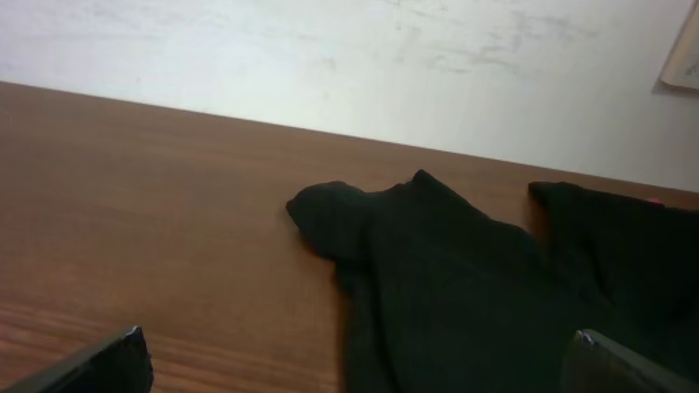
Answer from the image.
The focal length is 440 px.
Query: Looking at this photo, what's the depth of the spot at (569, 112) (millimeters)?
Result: ~576 millimeters
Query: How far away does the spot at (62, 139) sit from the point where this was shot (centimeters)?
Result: ~52.1 centimeters
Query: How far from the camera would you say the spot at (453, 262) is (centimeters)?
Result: ~35.6 centimeters
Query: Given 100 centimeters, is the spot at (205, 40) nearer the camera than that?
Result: yes
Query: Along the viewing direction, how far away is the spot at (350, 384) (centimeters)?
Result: ~27.6 centimeters
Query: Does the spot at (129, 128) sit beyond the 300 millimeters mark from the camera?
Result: yes
